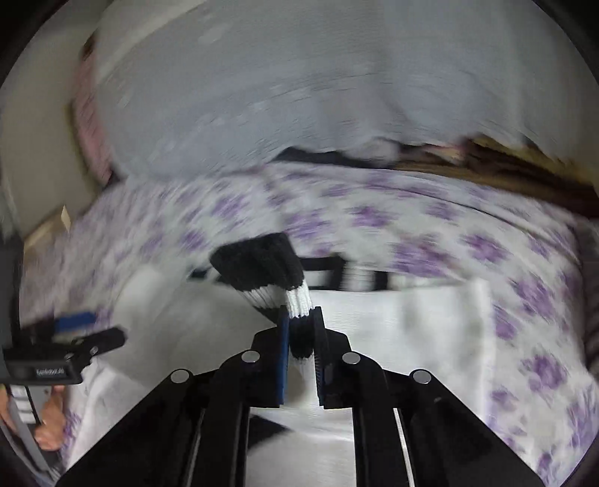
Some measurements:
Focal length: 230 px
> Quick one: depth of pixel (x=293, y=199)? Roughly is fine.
36 cm
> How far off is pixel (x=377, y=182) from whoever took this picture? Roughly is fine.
34 cm
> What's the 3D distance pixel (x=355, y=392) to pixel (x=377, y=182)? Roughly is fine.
34 cm
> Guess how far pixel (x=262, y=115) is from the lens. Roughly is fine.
51 cm
